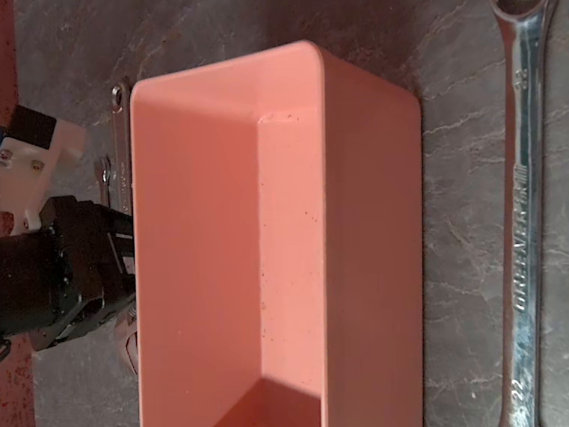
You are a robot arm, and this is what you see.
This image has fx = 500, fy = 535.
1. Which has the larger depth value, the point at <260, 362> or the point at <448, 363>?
the point at <260, 362>
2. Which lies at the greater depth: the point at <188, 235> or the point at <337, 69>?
the point at <188, 235>
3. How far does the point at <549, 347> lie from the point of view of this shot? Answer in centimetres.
about 21.7 centimeters
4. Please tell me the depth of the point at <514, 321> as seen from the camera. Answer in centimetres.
about 22.5 centimeters
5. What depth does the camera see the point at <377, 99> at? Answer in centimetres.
about 23.4 centimeters
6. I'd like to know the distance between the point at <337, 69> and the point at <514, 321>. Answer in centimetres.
about 13.7 centimeters
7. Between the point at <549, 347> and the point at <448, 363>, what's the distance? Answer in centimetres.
about 5.9 centimeters
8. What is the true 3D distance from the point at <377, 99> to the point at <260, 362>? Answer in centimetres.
about 21.6 centimeters
